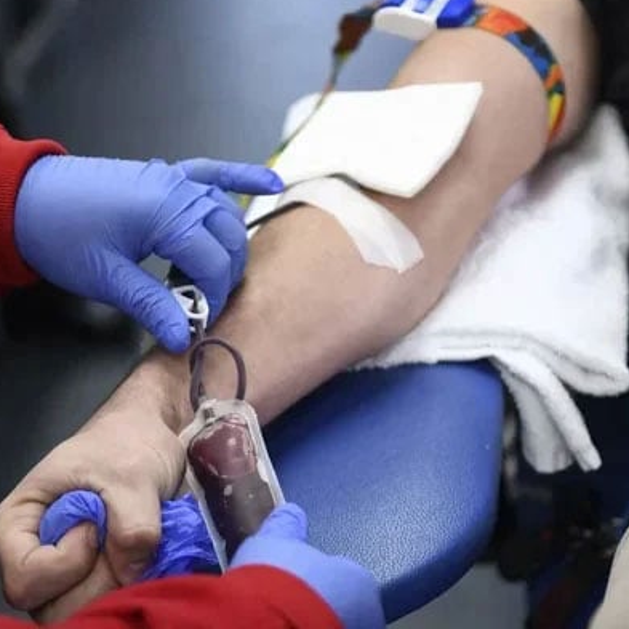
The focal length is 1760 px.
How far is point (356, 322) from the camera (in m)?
1.023
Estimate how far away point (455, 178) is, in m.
1.077
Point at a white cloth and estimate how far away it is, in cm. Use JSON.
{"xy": [548, 293], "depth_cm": 103.9}
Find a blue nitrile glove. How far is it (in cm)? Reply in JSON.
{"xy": [136, 226], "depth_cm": 103.9}
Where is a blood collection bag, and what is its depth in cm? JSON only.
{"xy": [229, 472], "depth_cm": 90.1}
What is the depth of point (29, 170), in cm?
107.2
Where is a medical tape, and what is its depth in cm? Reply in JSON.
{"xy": [352, 220], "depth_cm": 104.9}
